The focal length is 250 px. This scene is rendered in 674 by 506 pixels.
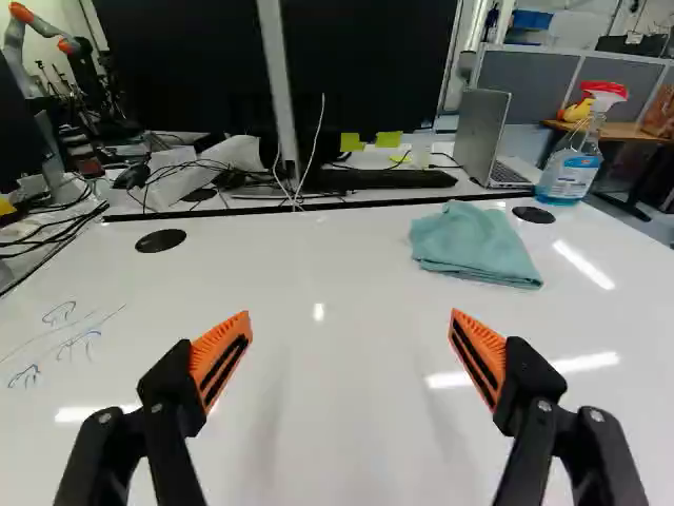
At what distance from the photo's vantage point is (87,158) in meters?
0.712

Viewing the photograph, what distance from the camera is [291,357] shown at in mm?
300

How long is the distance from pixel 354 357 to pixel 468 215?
35.6 cm

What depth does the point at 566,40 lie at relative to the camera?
156.52 inches

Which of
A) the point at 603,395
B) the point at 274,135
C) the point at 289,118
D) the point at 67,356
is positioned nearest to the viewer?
the point at 603,395

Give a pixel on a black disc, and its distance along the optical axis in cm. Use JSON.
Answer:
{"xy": [533, 214], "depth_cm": 59.4}

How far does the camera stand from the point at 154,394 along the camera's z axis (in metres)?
0.103

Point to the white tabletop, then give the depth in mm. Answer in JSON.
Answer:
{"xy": [316, 412], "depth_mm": 251}

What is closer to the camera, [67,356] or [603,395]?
[603,395]

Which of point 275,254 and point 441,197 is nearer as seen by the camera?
point 275,254

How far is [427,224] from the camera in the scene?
0.496 metres

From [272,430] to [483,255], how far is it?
393mm

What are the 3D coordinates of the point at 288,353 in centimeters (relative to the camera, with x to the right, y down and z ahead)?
(-7.0, 11.1, 30.4)

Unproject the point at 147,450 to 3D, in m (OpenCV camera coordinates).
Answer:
(-0.073, 0.069, 0.090)

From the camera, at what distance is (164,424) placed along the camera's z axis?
0.098 meters

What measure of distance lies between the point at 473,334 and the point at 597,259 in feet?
1.677

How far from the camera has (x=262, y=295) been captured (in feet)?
1.252

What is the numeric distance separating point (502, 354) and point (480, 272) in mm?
313

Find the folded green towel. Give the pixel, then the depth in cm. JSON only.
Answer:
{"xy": [475, 244], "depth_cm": 43.7}

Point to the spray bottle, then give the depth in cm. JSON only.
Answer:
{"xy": [574, 158], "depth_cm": 57.6}

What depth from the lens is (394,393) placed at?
26.7 centimetres
